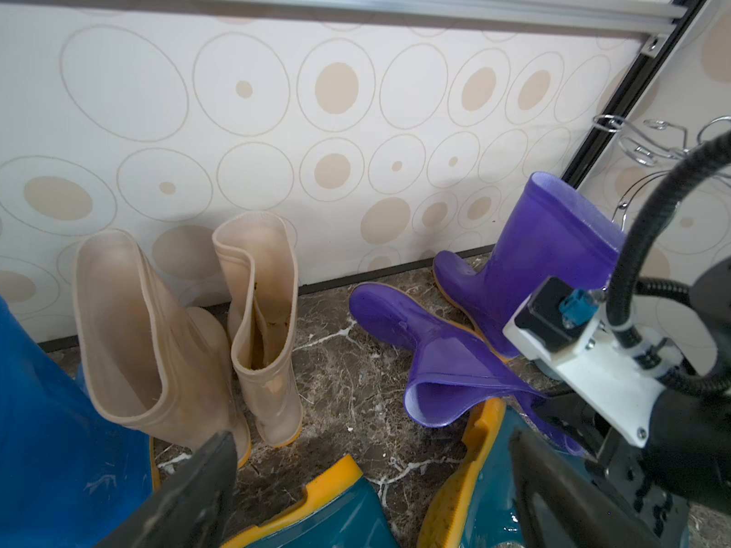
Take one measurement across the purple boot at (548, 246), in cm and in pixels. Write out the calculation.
Physical size ≈ 25.4 cm
Edges: (467, 315), (595, 207)
Size in the image = √((595 - 467)² + (315 - 207)²) = 167 px
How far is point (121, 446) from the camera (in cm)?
32.2
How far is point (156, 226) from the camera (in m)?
0.430
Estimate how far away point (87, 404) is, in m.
0.275
